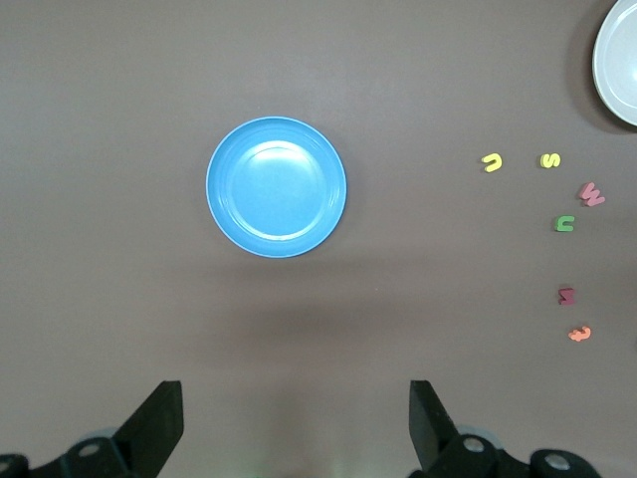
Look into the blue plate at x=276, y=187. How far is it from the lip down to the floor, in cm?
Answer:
1.8 centimeters.
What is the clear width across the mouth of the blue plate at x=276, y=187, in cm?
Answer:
18.5 centimeters.
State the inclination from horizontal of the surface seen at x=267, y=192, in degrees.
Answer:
2°.
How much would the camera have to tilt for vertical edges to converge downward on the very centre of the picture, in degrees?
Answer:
10°.
